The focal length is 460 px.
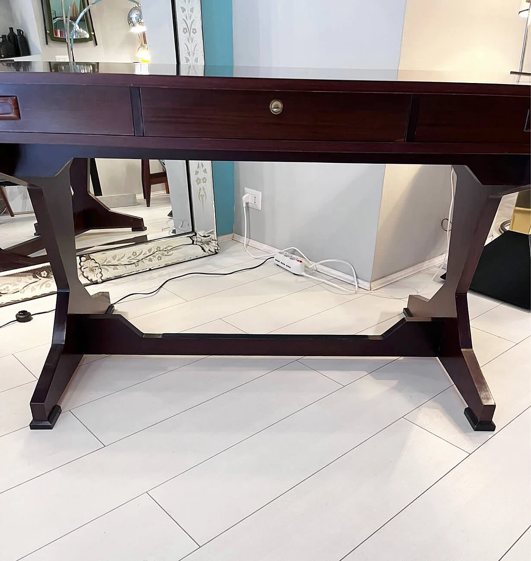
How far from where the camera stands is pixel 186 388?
1.27m

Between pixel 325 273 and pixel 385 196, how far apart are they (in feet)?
1.45

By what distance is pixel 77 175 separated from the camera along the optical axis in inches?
67.4

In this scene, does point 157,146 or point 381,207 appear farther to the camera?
point 381,207

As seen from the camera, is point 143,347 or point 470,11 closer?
point 143,347

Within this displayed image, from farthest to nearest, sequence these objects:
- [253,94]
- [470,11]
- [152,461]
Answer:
[470,11]
[152,461]
[253,94]

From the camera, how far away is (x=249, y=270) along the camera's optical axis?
2.03 meters

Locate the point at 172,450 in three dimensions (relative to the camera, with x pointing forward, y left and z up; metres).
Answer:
(1.06, 0.21, -0.39)

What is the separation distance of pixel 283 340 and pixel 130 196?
0.92 meters

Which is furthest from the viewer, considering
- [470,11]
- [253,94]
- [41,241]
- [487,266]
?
[487,266]

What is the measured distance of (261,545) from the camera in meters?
0.84

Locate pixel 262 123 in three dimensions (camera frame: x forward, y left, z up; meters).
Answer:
(0.89, 0.01, 0.30)

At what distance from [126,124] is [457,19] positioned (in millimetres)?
1391

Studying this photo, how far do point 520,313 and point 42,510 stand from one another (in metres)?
1.63

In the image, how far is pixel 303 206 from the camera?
2004 millimetres

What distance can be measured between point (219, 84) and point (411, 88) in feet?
1.19

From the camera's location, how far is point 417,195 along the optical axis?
1862 mm

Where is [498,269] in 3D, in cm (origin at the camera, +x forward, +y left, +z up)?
(198, -100, 5)

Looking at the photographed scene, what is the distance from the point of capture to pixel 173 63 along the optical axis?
187cm

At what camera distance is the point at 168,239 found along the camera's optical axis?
206 centimetres

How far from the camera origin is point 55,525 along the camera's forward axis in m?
0.87

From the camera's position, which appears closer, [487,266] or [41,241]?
[41,241]

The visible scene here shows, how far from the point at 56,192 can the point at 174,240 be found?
93 centimetres
